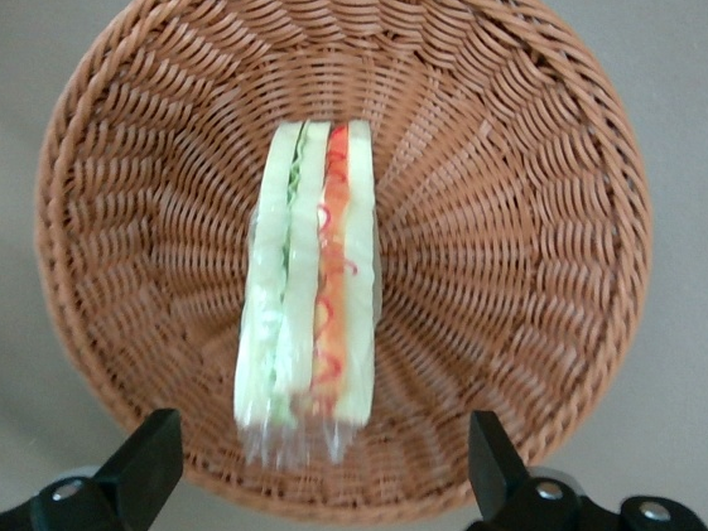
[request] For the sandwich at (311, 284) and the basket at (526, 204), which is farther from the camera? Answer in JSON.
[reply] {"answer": "basket"}
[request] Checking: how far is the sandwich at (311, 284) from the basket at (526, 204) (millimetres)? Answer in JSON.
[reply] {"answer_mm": 137}
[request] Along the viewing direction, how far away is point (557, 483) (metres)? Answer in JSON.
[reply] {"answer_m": 0.104}
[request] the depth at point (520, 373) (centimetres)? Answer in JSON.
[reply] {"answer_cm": 27.1}
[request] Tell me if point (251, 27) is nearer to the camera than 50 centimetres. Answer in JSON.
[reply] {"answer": true}
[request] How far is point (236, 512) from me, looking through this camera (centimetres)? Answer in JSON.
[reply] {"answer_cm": 34.5}
